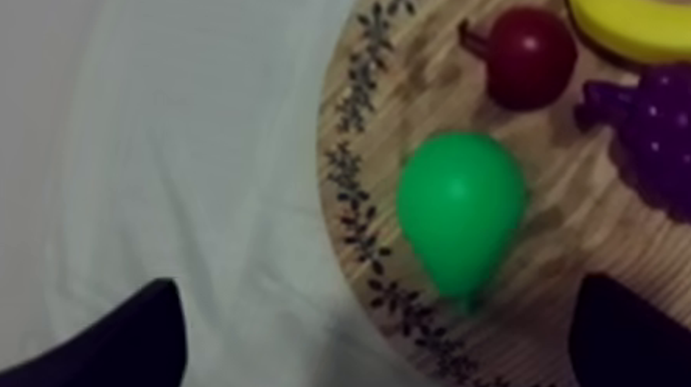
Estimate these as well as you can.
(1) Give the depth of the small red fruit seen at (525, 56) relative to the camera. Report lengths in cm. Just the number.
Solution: 28.8
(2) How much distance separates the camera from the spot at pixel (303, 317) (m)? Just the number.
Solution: 0.385
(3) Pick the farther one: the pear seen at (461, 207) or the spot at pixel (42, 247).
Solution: spot at pixel (42, 247)
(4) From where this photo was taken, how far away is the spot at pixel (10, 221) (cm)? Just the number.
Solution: 45.8
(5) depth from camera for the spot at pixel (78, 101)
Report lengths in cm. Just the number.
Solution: 47.8
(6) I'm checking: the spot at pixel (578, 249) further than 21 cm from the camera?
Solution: yes
